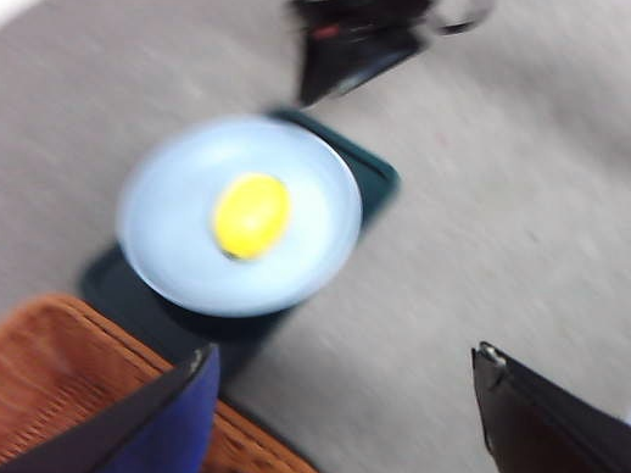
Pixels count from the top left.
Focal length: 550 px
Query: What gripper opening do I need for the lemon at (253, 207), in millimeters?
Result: 59 millimeters
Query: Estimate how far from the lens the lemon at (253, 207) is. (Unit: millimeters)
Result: 443 millimeters
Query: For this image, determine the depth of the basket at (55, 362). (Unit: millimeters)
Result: 424 millimeters
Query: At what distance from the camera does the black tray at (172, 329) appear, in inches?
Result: 17.7 inches
